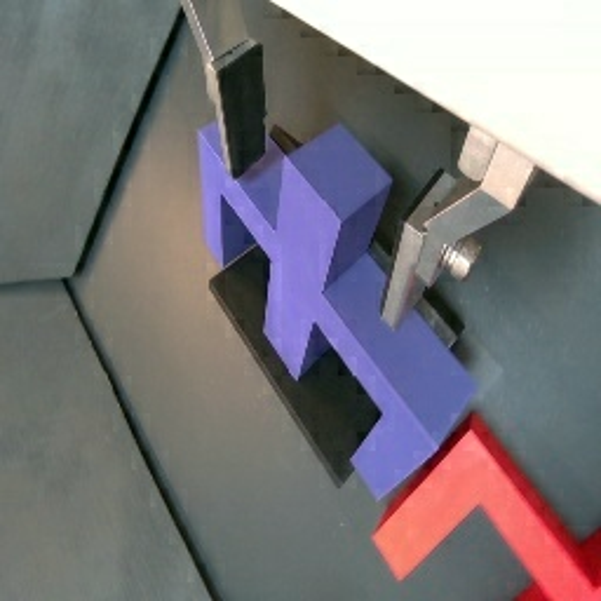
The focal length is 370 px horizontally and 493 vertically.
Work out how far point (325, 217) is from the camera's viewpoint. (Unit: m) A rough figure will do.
0.13 meters from the camera.
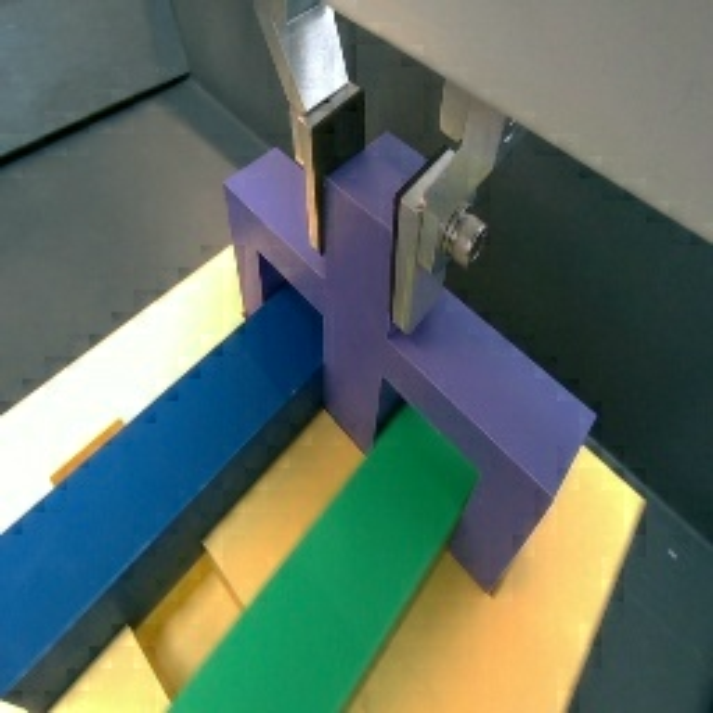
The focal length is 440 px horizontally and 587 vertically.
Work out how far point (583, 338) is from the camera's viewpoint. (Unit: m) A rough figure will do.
0.27 meters from the camera.
